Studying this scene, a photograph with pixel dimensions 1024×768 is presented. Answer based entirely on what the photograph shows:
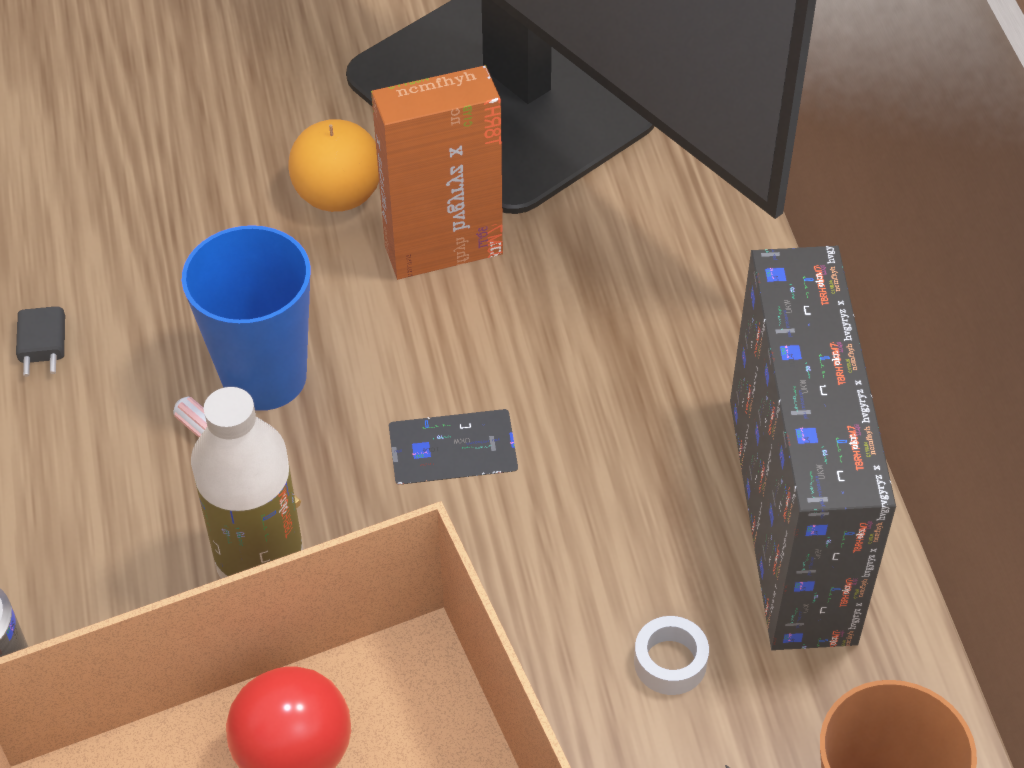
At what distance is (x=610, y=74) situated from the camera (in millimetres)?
1404

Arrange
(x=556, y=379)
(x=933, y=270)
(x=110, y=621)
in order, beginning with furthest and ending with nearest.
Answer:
(x=933, y=270), (x=556, y=379), (x=110, y=621)

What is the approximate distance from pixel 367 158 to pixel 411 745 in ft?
1.53

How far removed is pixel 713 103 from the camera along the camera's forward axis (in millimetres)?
1322

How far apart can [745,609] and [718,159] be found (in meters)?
0.32

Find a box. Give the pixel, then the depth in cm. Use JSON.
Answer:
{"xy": [440, 170], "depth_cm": 136.8}

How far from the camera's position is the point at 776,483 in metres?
1.20

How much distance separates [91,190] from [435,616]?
18.72 inches

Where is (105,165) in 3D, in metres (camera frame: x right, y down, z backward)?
(-0.321, -0.172, -1.520)

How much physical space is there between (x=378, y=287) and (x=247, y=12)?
0.33 meters

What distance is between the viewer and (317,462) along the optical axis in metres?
1.34

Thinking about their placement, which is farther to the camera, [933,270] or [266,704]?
[933,270]

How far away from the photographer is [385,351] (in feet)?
4.61

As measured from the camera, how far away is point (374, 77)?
1.56 meters

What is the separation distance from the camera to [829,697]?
1.23m

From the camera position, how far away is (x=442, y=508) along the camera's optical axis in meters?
1.18

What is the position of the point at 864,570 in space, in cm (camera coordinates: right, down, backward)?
(21.6, 11.4, -117.9)

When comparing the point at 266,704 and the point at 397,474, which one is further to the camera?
the point at 397,474
